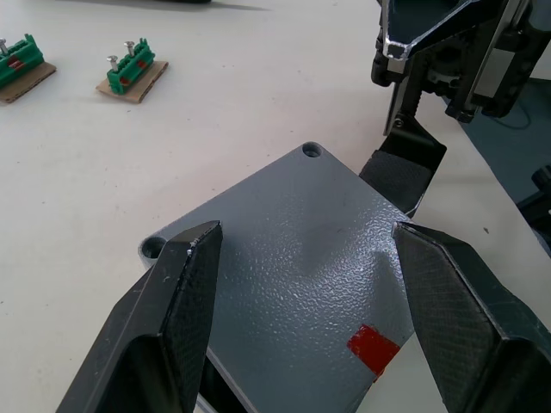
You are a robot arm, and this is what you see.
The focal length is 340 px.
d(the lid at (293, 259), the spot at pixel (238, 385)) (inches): 1.4
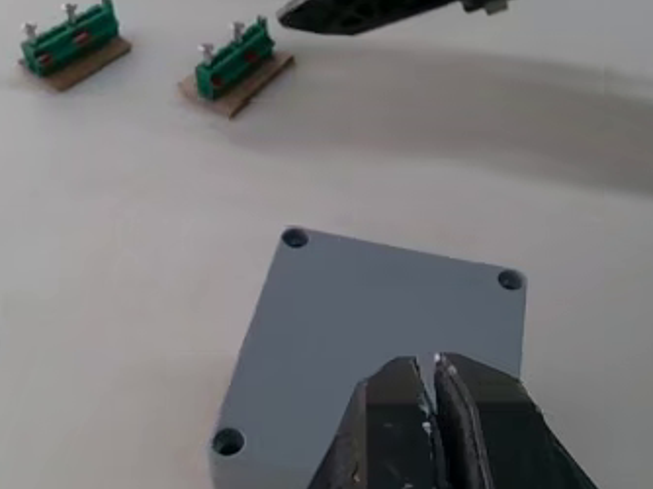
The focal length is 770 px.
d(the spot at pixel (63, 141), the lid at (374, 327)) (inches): 7.6
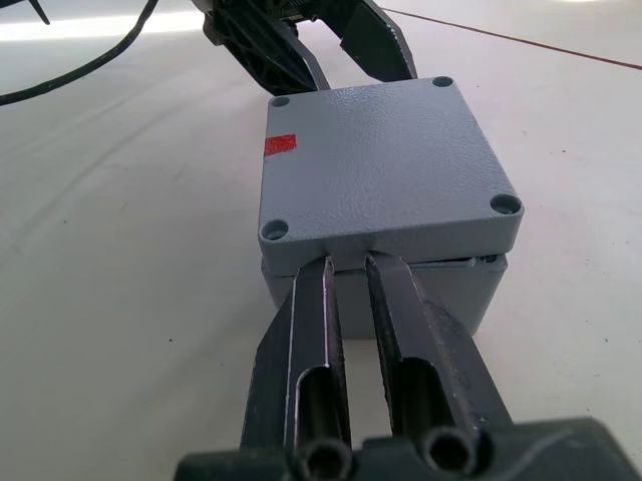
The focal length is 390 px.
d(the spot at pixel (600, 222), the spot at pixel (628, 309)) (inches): 1.8
